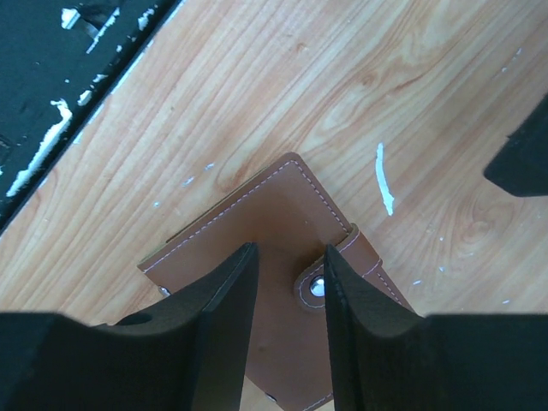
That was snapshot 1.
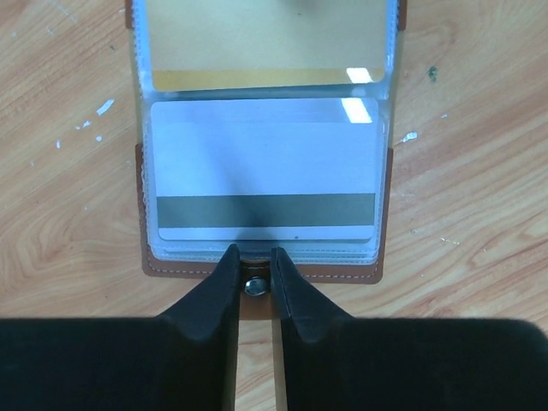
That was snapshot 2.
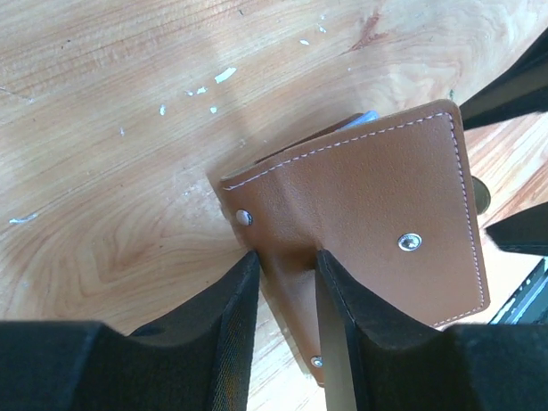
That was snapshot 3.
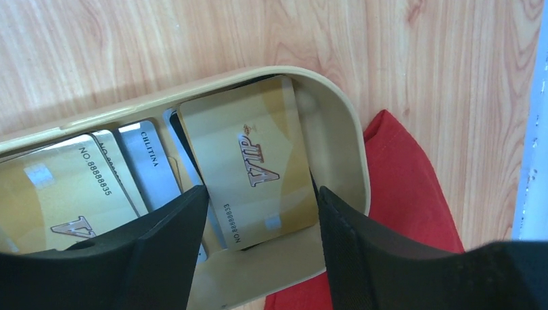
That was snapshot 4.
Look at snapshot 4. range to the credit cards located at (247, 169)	14.4 cm
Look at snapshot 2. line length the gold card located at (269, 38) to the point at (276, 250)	7.8 cm
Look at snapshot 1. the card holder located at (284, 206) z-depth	14.9 cm
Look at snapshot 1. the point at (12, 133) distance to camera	14.9 cm
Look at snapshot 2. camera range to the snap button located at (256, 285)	14.2 cm
